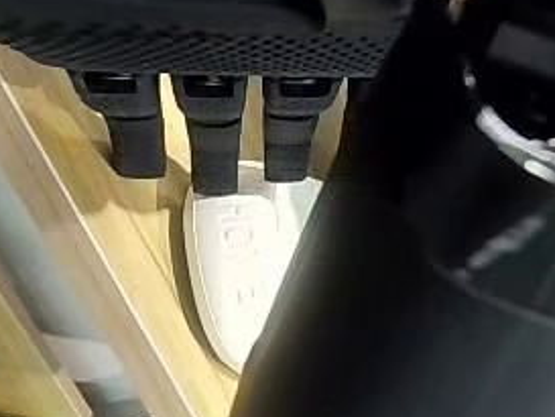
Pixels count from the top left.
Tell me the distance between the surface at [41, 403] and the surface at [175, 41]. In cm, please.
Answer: 48.2 centimeters
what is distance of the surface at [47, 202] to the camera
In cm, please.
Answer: 14.9 centimeters
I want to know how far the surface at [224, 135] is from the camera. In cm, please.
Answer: 14.9 centimeters
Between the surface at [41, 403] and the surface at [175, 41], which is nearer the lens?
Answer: the surface at [175, 41]
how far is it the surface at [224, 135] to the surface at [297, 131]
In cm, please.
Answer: 2.2 centimeters
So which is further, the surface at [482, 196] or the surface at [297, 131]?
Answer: the surface at [297, 131]
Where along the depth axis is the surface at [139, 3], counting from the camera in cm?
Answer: 6.1 centimeters
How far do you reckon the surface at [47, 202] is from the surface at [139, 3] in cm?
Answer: 9.9 centimeters
